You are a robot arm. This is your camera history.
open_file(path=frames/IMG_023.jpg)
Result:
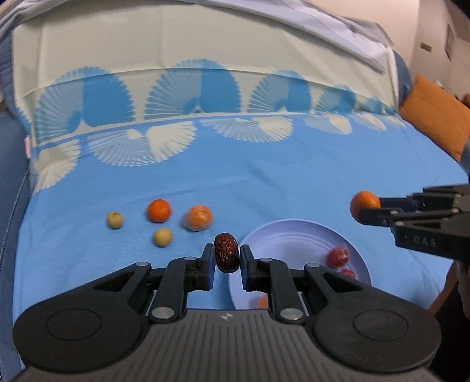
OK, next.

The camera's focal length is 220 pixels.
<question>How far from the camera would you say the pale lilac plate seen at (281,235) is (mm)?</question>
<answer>approximately 317 mm</answer>
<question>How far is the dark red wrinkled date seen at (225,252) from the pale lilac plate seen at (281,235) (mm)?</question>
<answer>approximately 189 mm</answer>
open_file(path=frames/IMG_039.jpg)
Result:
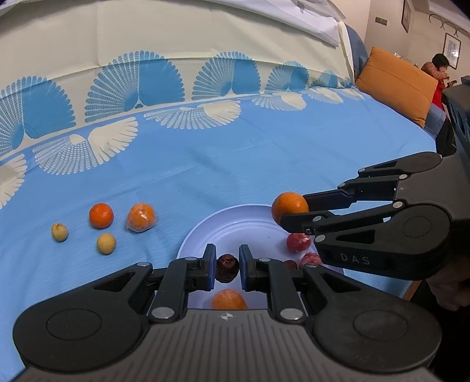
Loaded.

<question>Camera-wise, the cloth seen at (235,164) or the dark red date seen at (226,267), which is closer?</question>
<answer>the dark red date</answer>
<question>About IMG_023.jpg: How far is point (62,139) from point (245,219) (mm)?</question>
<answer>approximately 466 mm</answer>
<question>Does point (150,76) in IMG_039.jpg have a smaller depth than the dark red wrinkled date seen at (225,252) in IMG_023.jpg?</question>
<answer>no</answer>
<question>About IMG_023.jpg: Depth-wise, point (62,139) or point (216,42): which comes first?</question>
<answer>point (62,139)</answer>
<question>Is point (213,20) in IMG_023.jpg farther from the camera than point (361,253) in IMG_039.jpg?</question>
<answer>yes</answer>
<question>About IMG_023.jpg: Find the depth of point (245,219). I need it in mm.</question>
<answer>approximately 348 mm</answer>
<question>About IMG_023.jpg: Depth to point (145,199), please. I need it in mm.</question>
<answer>approximately 362 mm</answer>
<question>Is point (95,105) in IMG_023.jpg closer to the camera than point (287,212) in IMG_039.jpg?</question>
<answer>no</answer>
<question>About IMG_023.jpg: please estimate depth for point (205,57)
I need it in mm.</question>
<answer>approximately 488 mm</answer>
